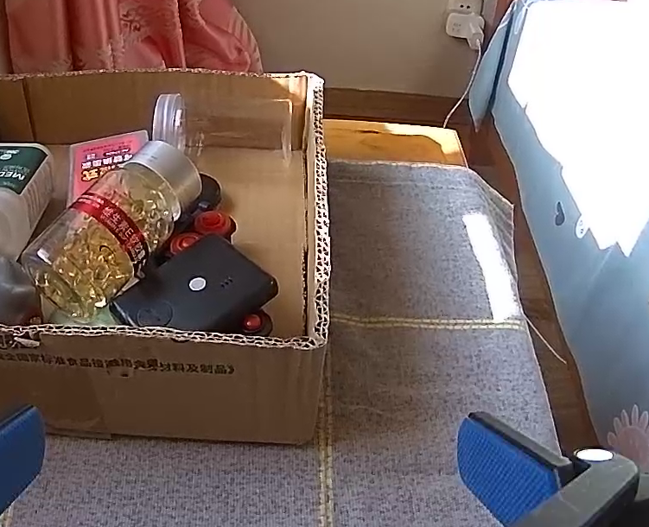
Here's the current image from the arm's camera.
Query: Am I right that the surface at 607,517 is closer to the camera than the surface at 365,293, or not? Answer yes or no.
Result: Yes
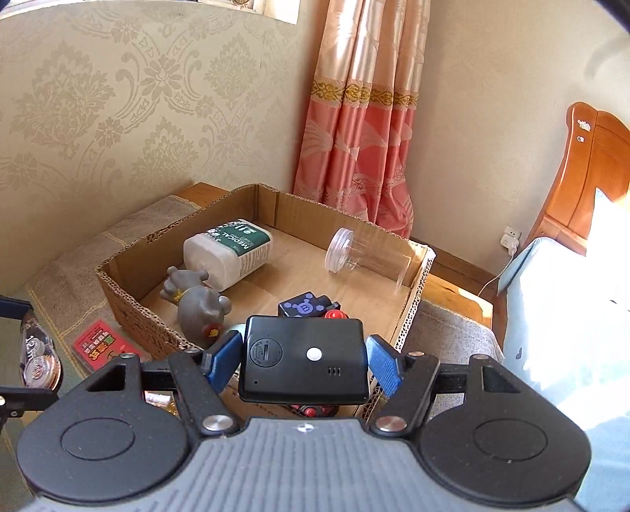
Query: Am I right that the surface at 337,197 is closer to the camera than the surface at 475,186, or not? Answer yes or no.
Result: Yes
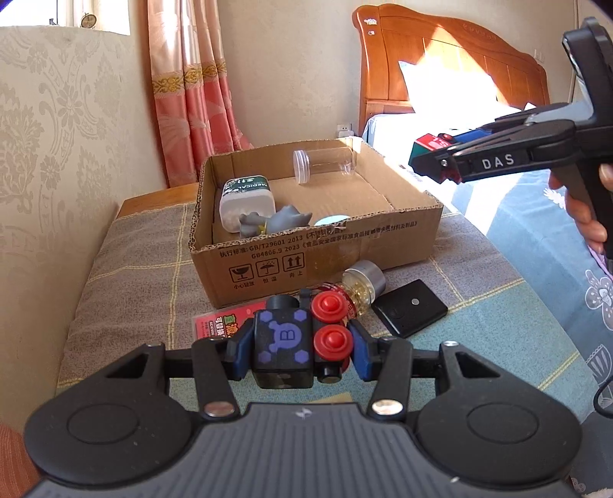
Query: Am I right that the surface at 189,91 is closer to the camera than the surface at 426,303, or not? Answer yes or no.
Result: No
